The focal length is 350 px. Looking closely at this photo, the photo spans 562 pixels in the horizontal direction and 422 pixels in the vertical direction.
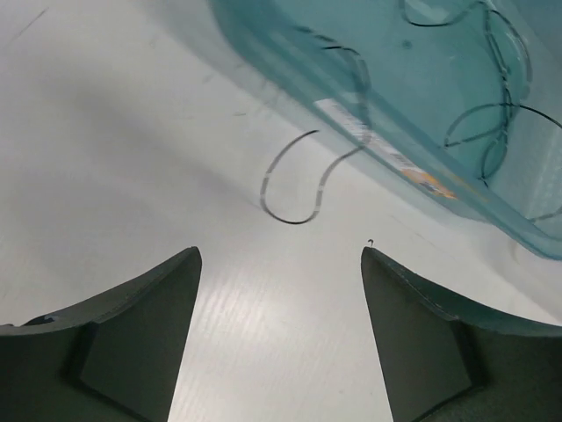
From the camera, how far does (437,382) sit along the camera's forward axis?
0.076m

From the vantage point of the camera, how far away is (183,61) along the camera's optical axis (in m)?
0.207

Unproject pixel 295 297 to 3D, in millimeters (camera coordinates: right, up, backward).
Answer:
(17, -57, -242)

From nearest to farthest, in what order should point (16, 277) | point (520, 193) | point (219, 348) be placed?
point (16, 277) < point (219, 348) < point (520, 193)

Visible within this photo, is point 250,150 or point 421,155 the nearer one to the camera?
point 421,155

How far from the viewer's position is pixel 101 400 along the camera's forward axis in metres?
0.072

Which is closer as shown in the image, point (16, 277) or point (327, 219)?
point (16, 277)

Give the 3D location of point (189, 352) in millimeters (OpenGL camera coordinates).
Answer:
(-51, -84, -213)

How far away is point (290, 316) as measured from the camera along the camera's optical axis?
240 mm

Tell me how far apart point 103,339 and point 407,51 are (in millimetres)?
301

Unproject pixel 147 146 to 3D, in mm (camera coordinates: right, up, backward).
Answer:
(-73, 41, -200)

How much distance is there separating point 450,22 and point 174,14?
242mm

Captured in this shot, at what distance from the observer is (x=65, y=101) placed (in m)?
0.184

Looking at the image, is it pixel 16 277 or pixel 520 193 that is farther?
pixel 520 193

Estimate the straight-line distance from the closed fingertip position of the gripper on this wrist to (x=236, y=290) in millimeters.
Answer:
84

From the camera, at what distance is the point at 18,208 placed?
0.177 m

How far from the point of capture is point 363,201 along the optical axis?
0.263m

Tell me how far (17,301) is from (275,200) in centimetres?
15.4

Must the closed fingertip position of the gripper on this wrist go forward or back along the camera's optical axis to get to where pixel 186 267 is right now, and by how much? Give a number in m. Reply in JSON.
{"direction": "back", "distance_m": 0.019}

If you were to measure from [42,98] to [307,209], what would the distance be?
0.168 metres

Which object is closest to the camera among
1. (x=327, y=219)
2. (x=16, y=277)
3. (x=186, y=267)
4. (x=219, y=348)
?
(x=186, y=267)

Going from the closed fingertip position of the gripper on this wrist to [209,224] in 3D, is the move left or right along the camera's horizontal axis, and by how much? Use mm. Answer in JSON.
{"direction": "left", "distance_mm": 38}

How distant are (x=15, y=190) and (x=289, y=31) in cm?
15.6

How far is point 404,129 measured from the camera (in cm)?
17.2

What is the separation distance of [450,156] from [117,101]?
190 mm

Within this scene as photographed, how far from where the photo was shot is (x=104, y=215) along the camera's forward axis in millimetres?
192

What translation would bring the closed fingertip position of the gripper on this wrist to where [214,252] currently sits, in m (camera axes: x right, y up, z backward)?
(-0.035, -0.006, -0.068)
